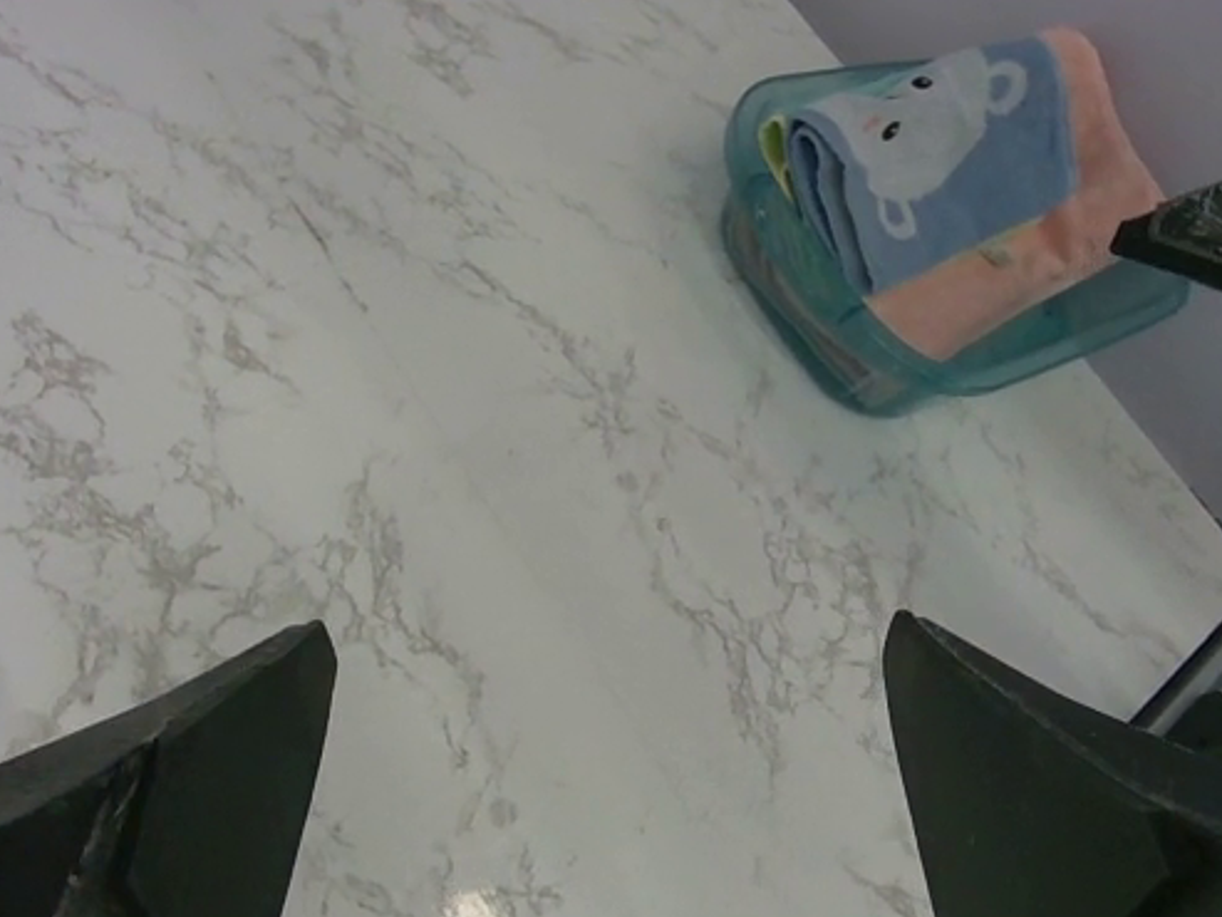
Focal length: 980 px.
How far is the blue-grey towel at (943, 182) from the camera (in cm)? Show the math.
True size ≈ 12.7 cm
Endpoints: (906, 72), (966, 248)
Size in the image = √((966 − 906)² + (248 − 72)²) = 186 px
Depth = focal length × true size ÷ size in the image = 980 × 12.7 ÷ 186 = 66.9 cm
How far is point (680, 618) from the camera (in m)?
0.514
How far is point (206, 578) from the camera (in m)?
0.430
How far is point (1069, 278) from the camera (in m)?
0.762
